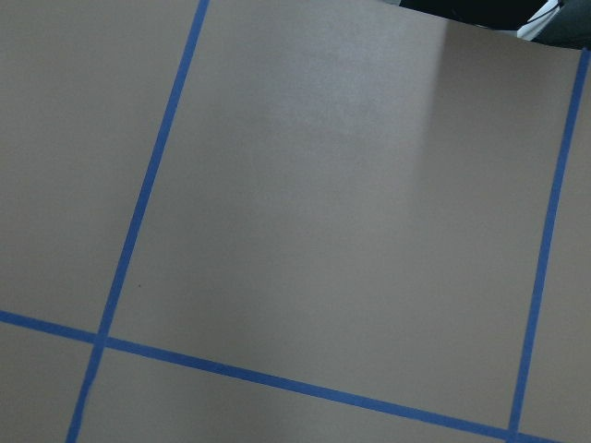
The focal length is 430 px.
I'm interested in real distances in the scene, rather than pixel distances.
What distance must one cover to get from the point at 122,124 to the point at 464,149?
1.128 ft

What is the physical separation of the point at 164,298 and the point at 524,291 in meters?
0.351

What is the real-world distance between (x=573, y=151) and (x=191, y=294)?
0.412m

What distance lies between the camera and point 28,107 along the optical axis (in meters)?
0.418

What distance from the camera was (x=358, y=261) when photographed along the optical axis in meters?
0.417

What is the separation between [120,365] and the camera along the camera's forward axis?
1.299 ft

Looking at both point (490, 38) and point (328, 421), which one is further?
point (490, 38)

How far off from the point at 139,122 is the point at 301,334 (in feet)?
0.855

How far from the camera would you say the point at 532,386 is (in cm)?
41.2

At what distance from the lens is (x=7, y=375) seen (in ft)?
1.280

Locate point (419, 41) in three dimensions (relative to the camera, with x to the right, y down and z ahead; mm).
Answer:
(128, -187, 444)

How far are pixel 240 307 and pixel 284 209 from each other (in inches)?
4.07

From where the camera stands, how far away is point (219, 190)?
0.418m

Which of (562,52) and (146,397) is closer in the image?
(146,397)

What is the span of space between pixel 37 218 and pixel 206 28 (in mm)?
250

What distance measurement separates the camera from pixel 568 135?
440 millimetres

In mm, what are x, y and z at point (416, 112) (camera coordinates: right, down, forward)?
(122, -110, 436)

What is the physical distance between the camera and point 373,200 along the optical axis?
42.4 centimetres

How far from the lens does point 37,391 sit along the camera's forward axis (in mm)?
390

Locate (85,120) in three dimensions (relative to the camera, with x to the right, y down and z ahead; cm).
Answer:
(-20.7, -9.8, 41.9)
